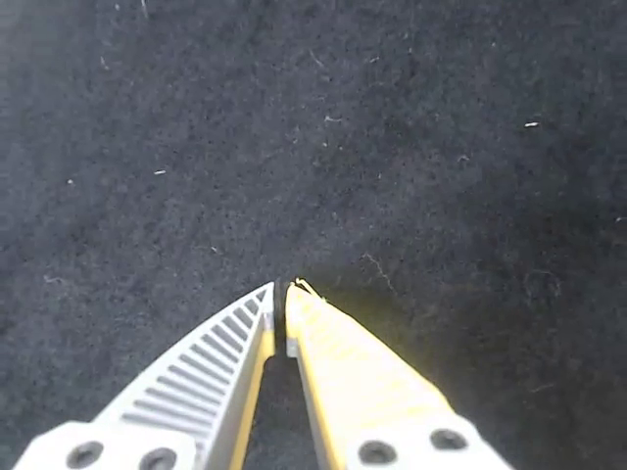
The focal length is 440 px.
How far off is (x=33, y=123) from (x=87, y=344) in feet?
0.231

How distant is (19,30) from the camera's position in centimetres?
13.8

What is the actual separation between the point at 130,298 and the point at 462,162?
11.2 centimetres

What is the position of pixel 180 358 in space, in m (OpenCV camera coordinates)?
(-0.026, 0.028, 0.096)

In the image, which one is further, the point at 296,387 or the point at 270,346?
the point at 296,387

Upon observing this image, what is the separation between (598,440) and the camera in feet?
0.467

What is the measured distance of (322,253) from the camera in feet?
0.457

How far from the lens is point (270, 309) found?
0.117 meters

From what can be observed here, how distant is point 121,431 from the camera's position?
7.4cm

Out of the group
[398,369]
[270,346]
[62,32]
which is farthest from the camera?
[62,32]

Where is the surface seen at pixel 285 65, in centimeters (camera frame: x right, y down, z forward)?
(-0.5, -5.1, 13.9)

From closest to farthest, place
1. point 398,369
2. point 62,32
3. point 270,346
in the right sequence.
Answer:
point 398,369, point 270,346, point 62,32

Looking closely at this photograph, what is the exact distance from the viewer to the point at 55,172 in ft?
0.455

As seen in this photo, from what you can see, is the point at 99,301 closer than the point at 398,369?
No

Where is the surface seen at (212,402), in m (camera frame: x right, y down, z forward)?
(-0.017, 0.033, 0.085)

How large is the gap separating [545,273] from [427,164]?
0.050 meters

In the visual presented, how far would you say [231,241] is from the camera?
139 mm

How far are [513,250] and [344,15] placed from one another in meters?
0.091

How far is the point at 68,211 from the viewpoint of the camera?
5.46 inches

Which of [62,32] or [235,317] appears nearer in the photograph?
[235,317]

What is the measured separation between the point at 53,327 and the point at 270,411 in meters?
0.072

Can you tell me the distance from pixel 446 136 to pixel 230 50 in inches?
2.85

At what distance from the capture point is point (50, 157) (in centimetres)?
13.9
